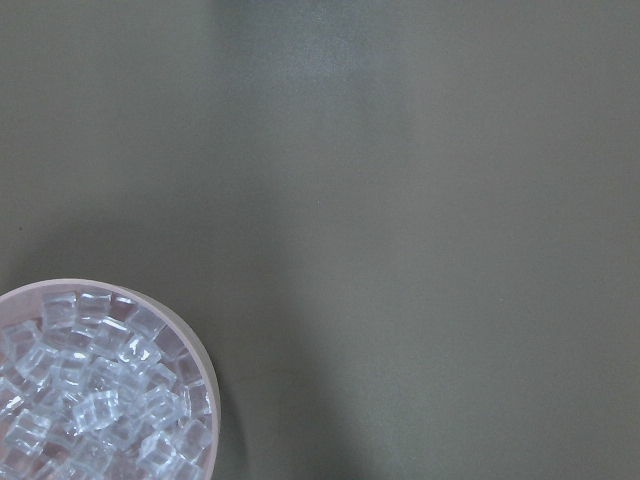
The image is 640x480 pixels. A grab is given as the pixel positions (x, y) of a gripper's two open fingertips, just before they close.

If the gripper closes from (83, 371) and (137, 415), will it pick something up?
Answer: No

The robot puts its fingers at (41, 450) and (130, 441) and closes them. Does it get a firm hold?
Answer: No

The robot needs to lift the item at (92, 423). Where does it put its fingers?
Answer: [[79, 382], [119, 436]]

